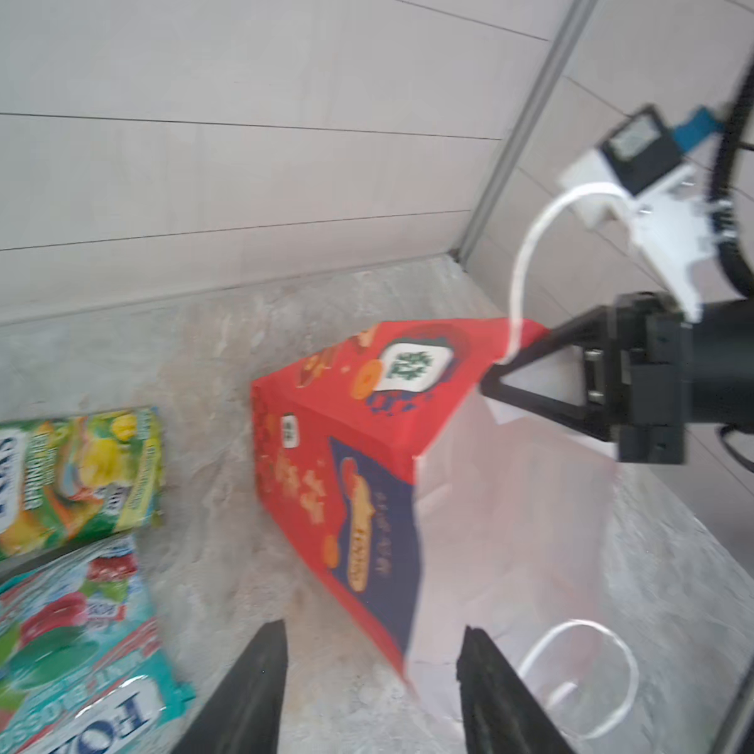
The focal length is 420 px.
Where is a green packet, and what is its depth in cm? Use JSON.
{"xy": [63, 477], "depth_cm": 34.8}
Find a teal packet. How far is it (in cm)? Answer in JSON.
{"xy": [67, 682], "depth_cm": 27.6}
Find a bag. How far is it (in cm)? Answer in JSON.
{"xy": [394, 509], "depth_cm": 20.0}
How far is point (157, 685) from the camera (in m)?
0.295
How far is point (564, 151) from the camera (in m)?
0.671
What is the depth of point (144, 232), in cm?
51.4
